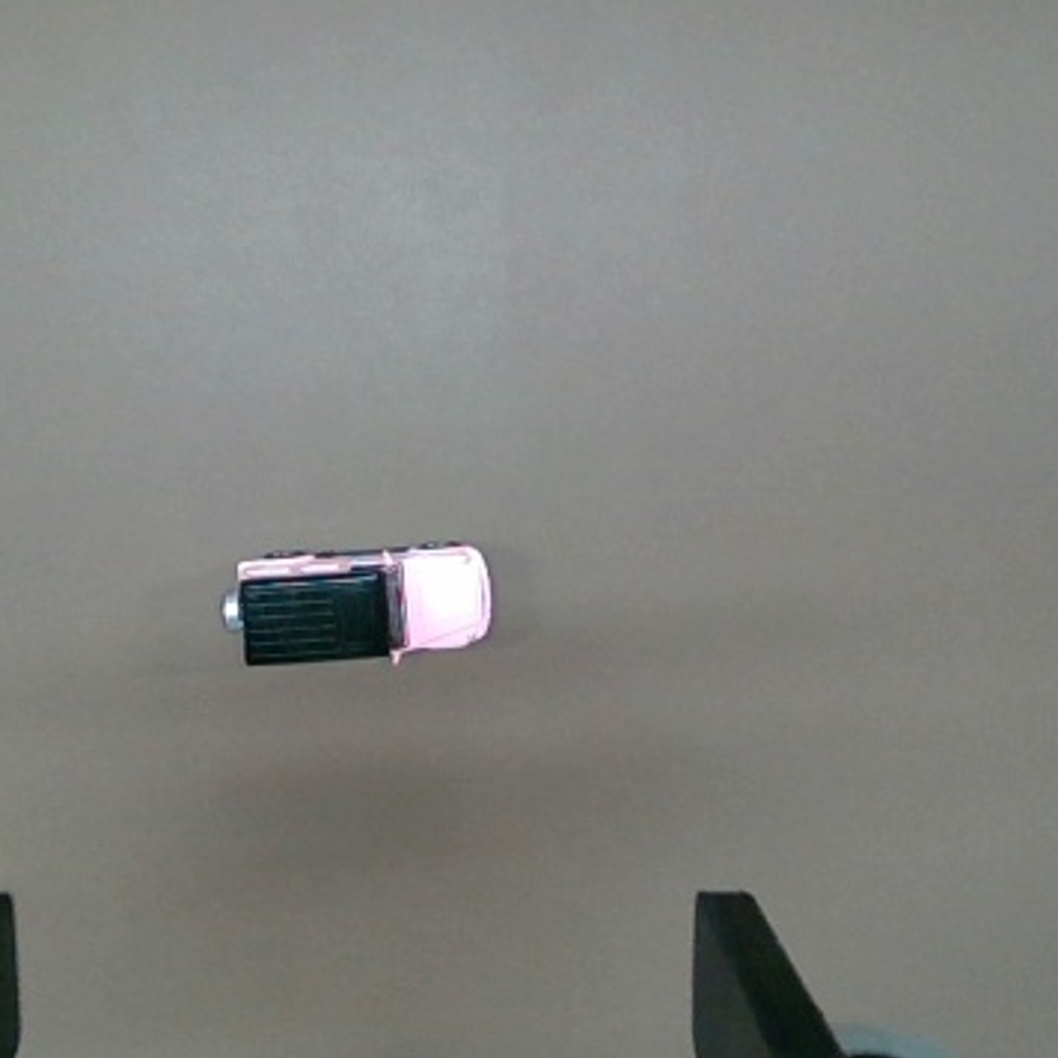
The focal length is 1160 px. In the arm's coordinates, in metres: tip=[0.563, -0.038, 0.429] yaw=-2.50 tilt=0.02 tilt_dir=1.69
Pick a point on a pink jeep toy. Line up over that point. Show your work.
Pink jeep toy: at (367, 607)
Spot straight below the gripper: (420, 508)
Gap right in the picture ≈ -0.025 m
Gap up in the picture ≈ -0.042 m
Picture right, in the arm's axes = (cos(yaw), sin(yaw)) = (cos(-2.50), sin(-2.50)) = (-0.801, -0.598)
Picture up, in the arm's axes = (-sin(yaw), cos(yaw)) = (0.598, -0.801)
Move = gap right * picture right + gap up * picture up = -0.025 * (-0.801, -0.598) + (-0.042) * (0.598, -0.801) = (-0.005, 0.049) m
Target = tip + move = (0.563, -0.038) + (-0.005, 0.049) = (0.558, 0.011) m
Distance to move = sqrt((-0.005)^2 + 0.049^2) = 0.049 m
Lined up already (within 0.02 m)? 0.049 >= 0.02, so no
